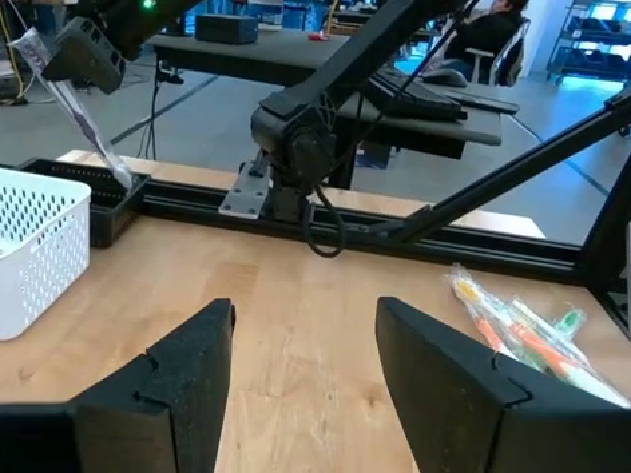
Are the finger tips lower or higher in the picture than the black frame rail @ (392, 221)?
Lower.

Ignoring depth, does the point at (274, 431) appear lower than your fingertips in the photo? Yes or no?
Yes.

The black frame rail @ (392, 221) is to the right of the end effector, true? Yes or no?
yes

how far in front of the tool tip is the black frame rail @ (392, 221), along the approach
Roughly 39.7cm.

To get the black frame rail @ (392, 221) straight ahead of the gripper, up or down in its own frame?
Down.

